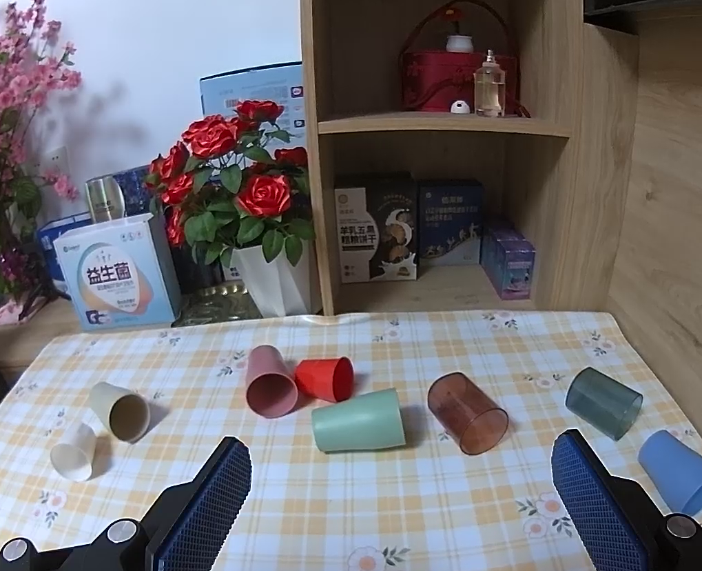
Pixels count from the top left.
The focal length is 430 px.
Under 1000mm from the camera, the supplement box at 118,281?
Yep.
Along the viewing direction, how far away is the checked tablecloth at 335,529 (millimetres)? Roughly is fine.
394mm.
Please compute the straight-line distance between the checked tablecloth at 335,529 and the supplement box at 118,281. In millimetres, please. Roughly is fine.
716mm.
